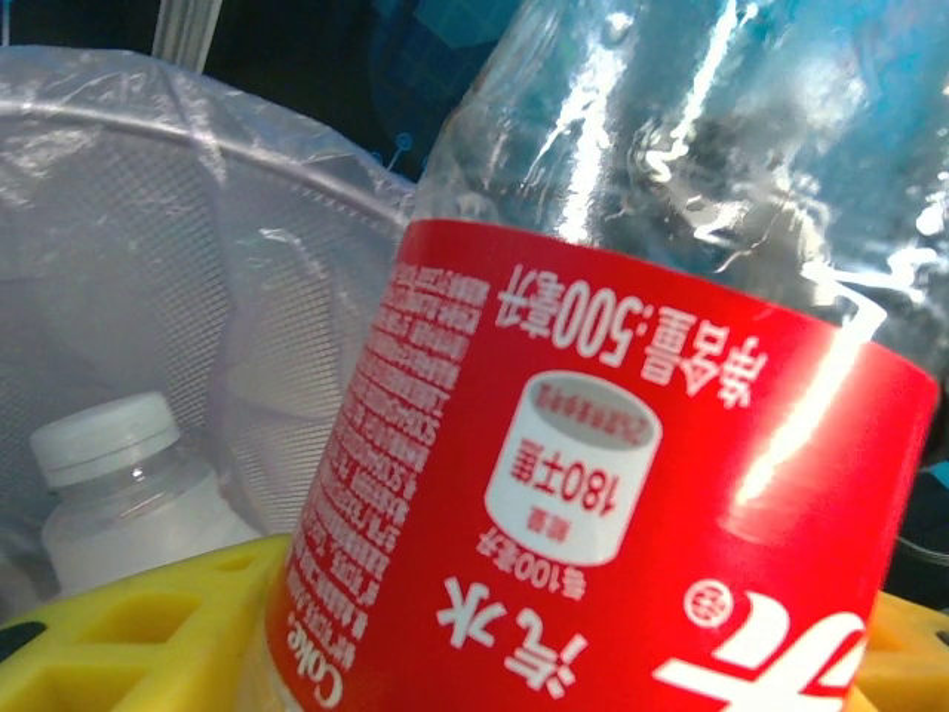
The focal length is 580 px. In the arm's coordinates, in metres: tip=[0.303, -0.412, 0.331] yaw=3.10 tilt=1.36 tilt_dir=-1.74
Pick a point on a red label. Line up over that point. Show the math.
Red label: at (611, 485)
Where the gripper would land: (482, 567)
Offset right in the picture ≈ -0.017 m (as if seen from straight overhead; perspective puts the point's pixel right of the landing spot)
Offset up in the picture ≈ -0.020 m (as if seen from straight overhead; perspective puts the point's pixel above the landing spot)
Picture right, in the arm's axes = (cos(yaw), sin(yaw)) = (cos(3.10), sin(3.10)) = (-0.999, 0.042)
Picture up, in the arm's axes = (-sin(yaw), cos(yaw)) = (-0.042, -0.999)
Move = offset right * picture right + offset up * picture up = -0.017 * (-0.999, 0.042) + (-0.020) * (-0.042, -0.999) = (0.018, 0.019) m
Target = tip + move = (0.303, -0.412) + (0.018, 0.019) = (0.321, -0.393) m
Length of the move = sqrt(0.018^2 + 0.019^2) = 0.026 m
Lined up before moving (within 0.02 m)? 0.026 >= 0.02, so no
